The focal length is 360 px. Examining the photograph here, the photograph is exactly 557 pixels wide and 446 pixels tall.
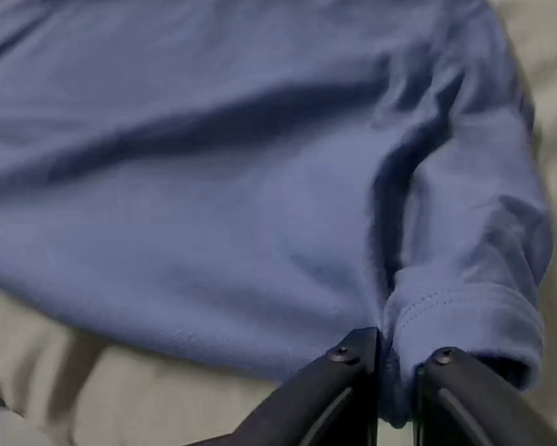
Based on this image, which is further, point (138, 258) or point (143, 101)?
point (143, 101)

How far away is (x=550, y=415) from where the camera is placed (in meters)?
0.124

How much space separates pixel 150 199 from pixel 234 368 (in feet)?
0.329

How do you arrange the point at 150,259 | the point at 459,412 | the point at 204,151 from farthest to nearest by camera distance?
the point at 204,151, the point at 150,259, the point at 459,412

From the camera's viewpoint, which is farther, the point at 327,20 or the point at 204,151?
the point at 327,20

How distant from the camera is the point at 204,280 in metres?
0.175

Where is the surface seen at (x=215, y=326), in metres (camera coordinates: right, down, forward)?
(-0.031, 0.047, 0.166)

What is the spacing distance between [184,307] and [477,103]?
19.1 centimetres

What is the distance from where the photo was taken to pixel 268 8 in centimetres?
24.8

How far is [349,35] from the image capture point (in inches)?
8.73

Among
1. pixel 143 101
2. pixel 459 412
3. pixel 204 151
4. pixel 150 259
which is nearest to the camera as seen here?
pixel 459 412

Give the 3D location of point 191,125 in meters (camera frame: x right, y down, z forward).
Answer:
(-0.052, -0.054, 0.206)

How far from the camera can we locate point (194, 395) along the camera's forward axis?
0.160 m

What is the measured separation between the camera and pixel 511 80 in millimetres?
182

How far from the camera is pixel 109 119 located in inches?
8.84

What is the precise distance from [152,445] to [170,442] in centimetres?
1.1

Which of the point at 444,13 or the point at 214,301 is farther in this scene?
the point at 444,13

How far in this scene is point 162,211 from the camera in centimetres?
19.7

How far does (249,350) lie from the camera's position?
0.524ft

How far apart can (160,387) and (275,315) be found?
0.225 feet

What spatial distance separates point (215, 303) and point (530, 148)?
0.193m

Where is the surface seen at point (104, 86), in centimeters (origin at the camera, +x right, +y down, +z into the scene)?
(-13.5, -9.3, 24.5)

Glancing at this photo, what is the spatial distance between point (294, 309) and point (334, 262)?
0.091ft
